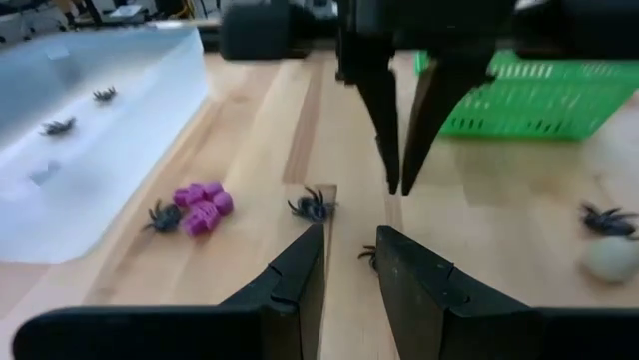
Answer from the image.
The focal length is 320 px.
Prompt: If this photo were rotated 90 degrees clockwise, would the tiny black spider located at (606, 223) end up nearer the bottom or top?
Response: bottom

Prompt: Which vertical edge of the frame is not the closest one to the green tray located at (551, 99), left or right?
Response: left

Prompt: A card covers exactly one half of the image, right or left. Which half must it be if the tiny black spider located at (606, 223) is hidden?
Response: right

